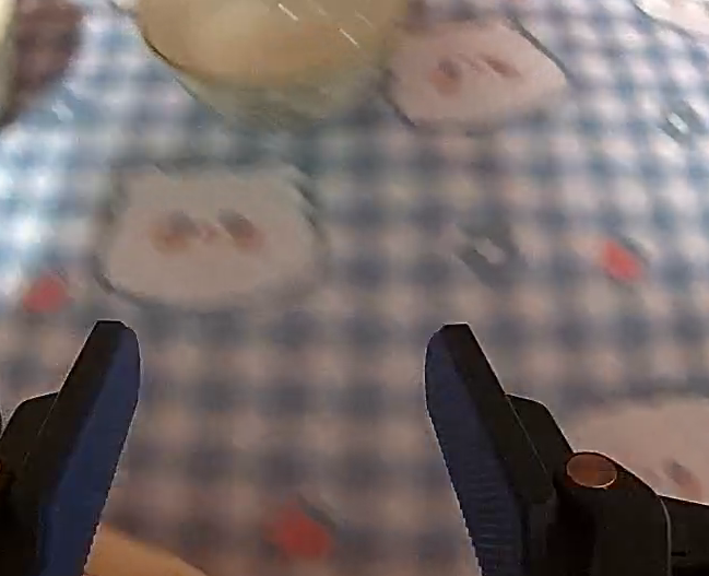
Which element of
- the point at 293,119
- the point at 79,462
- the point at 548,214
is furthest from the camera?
the point at 548,214

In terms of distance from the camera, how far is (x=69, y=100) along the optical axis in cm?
33.3

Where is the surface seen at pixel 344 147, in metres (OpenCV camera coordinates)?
(-0.004, -0.068, 0.321)

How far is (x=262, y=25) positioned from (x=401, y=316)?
0.16 metres

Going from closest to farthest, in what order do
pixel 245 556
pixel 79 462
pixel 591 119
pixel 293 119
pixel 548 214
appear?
pixel 79 462, pixel 245 556, pixel 293 119, pixel 548 214, pixel 591 119

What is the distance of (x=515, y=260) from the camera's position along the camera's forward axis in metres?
0.29

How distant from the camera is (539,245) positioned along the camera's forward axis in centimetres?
29.7

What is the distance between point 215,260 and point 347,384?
8.1 centimetres

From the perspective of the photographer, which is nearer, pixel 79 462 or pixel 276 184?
pixel 79 462

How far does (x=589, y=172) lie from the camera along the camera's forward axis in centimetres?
31.6

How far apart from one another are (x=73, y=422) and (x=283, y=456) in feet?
0.57

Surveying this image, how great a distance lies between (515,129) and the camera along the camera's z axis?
0.33 metres

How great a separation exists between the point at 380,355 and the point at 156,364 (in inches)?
3.60

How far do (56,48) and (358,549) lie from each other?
31.6cm

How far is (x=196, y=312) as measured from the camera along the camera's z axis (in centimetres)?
28.0

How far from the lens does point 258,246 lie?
0.968ft

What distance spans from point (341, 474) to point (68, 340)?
128 millimetres

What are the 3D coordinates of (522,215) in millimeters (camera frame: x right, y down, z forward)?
(78, -31, 304)

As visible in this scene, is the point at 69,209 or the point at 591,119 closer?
the point at 69,209

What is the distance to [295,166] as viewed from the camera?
1.033ft

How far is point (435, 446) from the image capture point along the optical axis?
0.26 m

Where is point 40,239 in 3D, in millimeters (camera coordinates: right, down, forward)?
(-147, -19, 293)

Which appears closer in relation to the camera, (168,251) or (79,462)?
(79,462)
